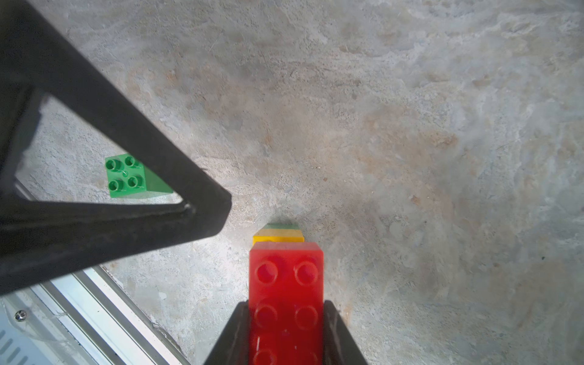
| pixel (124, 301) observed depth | 20.4cm |
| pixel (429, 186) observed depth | 20.0cm |
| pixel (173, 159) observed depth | 6.2cm |
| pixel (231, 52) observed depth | 21.4cm |
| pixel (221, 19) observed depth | 21.6cm |
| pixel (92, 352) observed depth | 20.1cm |
